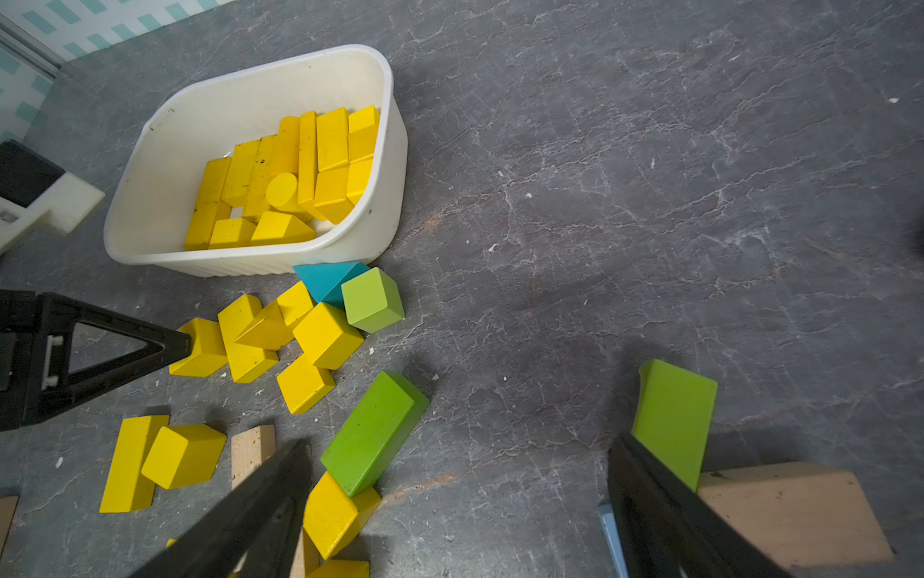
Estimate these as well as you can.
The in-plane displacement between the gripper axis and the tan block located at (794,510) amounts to 0.141 m right and 0.052 m down.
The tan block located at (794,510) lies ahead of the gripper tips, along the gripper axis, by 0.019 m.
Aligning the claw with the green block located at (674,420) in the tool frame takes 0.104 m right and 0.037 m down.
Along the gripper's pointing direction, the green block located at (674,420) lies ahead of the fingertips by 0.048 m.
